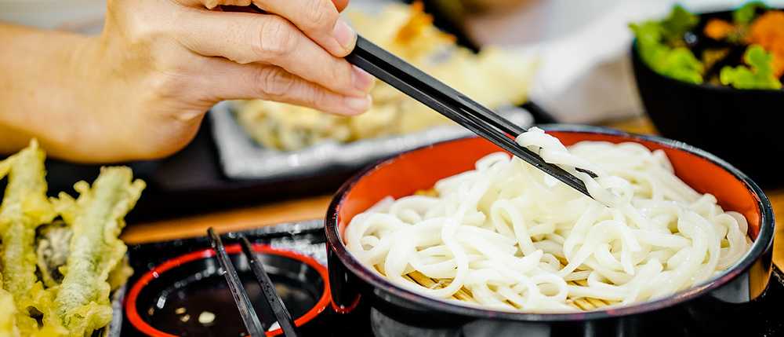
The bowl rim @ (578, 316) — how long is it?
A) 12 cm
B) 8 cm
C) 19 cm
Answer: C)
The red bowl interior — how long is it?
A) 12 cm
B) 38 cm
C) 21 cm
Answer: C)
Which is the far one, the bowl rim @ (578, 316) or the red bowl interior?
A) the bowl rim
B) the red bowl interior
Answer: B)
